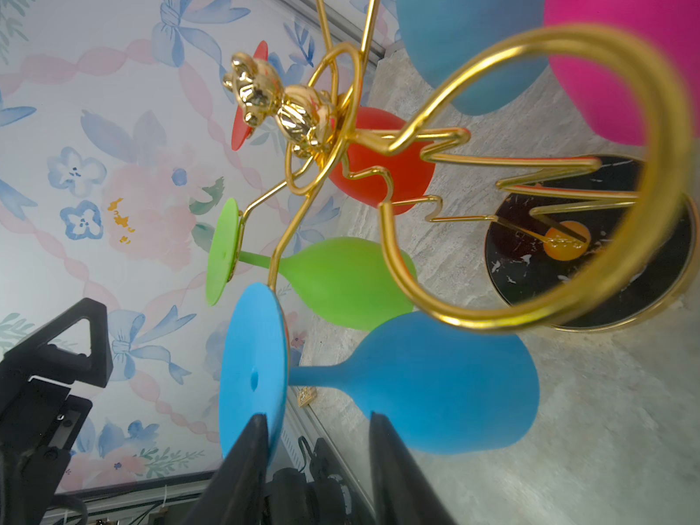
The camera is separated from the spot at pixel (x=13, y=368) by 18.5cm.
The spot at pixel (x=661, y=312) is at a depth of 26.0cm.
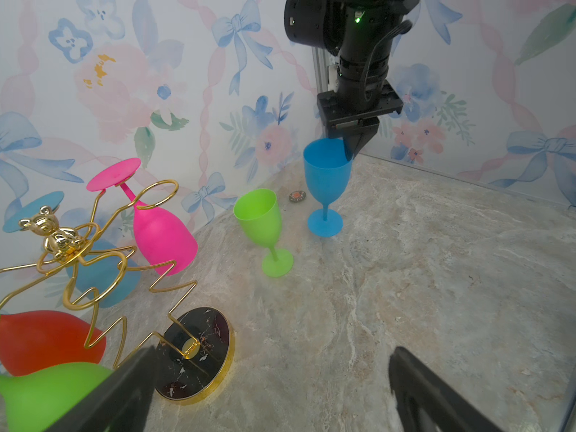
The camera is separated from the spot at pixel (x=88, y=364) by 23.7cm.
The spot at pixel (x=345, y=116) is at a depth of 33.1cm.
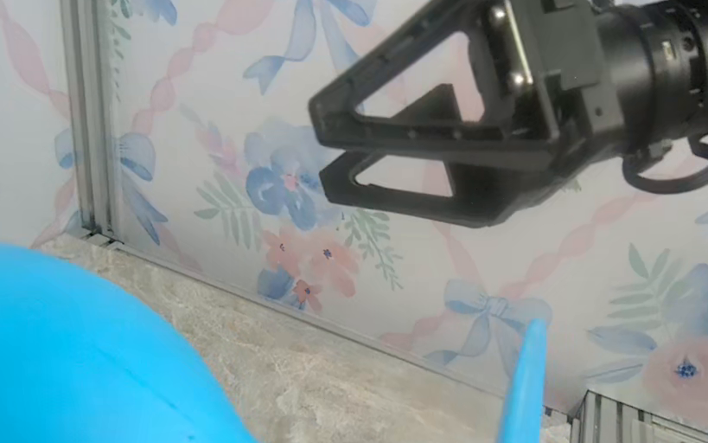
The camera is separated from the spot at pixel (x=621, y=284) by 65.1cm.
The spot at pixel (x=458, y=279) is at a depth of 74.3cm.
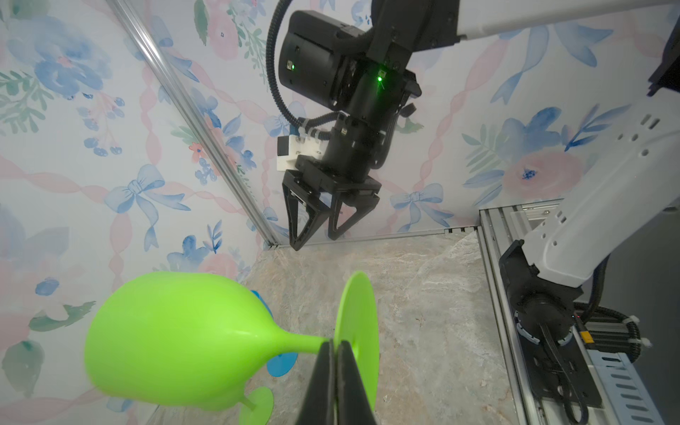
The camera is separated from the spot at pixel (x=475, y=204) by 62.8cm.
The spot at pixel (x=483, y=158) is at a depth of 55.5cm.
